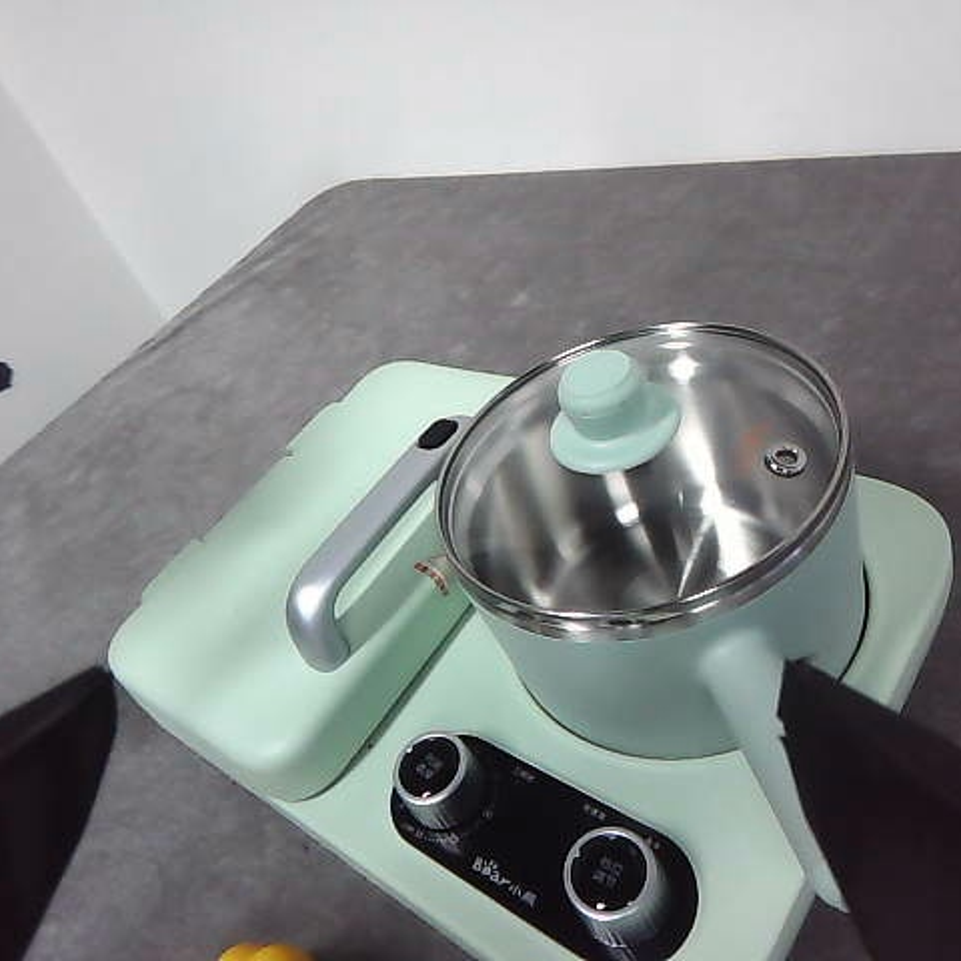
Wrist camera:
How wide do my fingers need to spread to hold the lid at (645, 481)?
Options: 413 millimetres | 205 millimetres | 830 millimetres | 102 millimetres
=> 102 millimetres
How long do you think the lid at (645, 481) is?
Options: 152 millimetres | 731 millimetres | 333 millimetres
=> 152 millimetres
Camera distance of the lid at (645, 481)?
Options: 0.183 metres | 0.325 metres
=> 0.325 metres
